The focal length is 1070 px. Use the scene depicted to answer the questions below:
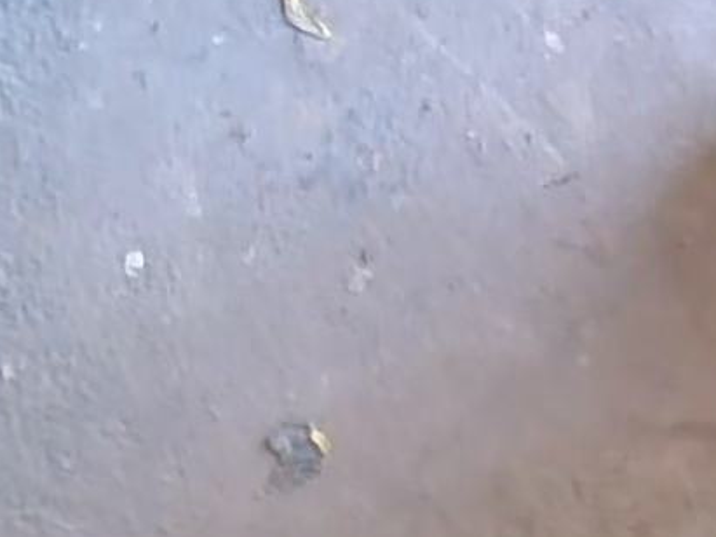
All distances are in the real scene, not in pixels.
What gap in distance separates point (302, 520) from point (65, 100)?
0.276 meters

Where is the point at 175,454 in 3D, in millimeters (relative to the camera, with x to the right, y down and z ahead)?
(-96, 98, 587)

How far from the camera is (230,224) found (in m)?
0.614

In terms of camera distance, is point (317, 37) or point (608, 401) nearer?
point (608, 401)

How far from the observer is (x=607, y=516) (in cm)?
55.9

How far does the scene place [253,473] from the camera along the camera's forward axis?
581 mm

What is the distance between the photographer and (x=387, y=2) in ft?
2.090

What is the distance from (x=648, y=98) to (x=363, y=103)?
16.8 centimetres

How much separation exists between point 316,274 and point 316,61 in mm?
128

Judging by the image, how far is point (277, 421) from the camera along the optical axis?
584 millimetres

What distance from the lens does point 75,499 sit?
0.587 metres

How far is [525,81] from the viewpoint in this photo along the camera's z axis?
61.6 cm

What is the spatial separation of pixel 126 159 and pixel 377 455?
22.1 cm

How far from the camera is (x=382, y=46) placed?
2.071 feet

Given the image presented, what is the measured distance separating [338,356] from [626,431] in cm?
16.1

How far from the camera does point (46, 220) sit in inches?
24.36

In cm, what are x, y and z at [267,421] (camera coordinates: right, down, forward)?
(-4.8, 8.2, 58.5)

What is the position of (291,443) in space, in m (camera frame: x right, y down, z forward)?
(-0.034, 0.093, 0.580)

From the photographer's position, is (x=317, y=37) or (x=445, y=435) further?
(x=317, y=37)

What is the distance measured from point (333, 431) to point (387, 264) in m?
0.096
